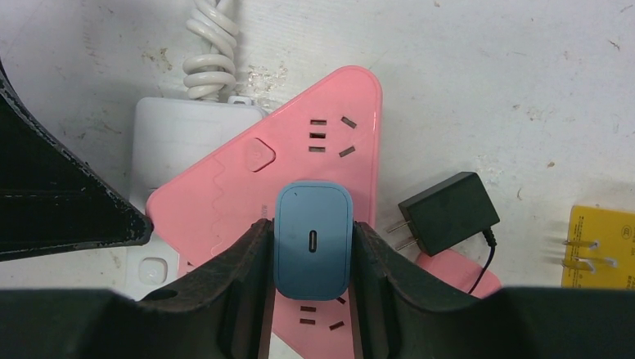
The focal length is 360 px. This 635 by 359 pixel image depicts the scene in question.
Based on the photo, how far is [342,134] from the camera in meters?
0.172

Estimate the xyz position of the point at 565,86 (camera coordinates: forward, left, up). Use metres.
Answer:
(0.236, -0.167, 0.063)

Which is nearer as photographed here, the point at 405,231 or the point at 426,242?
the point at 426,242

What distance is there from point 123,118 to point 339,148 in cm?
15.6

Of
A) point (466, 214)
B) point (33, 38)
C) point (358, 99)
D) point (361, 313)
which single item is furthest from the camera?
point (33, 38)

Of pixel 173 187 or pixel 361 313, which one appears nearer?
pixel 361 313

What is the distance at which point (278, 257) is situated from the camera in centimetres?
12.6

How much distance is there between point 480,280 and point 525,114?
0.115 m

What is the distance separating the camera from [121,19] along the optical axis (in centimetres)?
23.4

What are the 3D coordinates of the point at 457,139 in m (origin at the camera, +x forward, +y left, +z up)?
(0.237, -0.094, 0.027)

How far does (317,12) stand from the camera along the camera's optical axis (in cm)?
23.4

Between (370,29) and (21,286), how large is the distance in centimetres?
29.4

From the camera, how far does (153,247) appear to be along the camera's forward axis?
0.209 metres

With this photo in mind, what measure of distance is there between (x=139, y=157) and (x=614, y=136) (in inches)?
12.09

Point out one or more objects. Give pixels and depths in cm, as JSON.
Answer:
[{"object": "pink power strip", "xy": [236, 195], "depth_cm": 17.6}, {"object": "light blue plug", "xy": [312, 240], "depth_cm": 12.6}, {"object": "black adapter", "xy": [449, 212], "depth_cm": 21.3}, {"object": "yellow adapter", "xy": [620, 249], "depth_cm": 19.7}]

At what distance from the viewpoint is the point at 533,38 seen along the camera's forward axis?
235 mm

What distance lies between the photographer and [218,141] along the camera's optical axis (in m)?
0.207

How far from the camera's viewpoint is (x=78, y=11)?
0.766 feet
